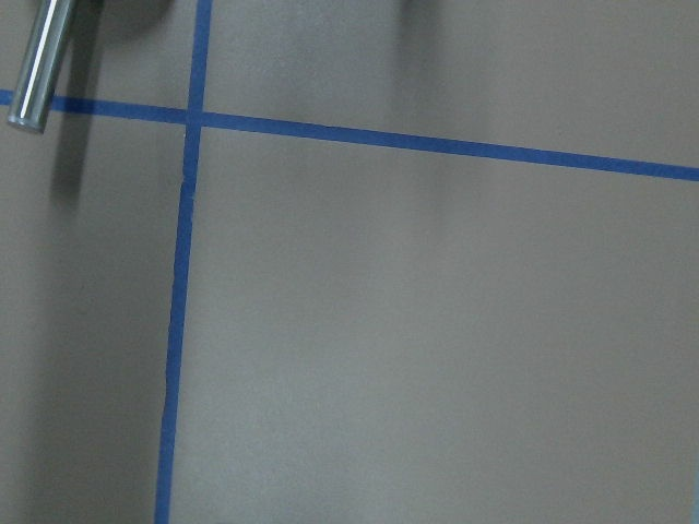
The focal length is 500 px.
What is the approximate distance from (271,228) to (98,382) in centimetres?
15.6

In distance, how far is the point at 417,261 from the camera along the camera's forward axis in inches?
14.35

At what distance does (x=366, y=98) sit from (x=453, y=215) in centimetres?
10.4

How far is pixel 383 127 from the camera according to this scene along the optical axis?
0.359m

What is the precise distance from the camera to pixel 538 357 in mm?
377

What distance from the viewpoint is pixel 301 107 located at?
352 millimetres

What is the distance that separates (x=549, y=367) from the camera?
1.240ft

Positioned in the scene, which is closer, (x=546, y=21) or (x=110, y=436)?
(x=110, y=436)

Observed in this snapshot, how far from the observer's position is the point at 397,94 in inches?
14.14

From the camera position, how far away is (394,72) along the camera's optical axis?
1.177ft

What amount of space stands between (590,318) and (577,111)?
0.155 meters

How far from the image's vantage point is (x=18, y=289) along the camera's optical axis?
33.5 centimetres

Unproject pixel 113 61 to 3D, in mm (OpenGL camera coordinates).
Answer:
(-159, 133, -337)

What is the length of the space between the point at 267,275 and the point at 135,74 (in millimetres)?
161

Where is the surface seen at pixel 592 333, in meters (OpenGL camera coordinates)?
(0.182, -0.055, -0.381)

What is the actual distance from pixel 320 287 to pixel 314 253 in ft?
0.080

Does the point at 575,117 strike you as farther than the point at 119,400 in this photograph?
Yes

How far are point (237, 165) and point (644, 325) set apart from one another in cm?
32.7

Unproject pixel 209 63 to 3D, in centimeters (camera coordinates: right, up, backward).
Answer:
(-9.7, 13.4, -34.4)

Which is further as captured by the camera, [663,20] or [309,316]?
[663,20]

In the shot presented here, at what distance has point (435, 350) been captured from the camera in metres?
0.368
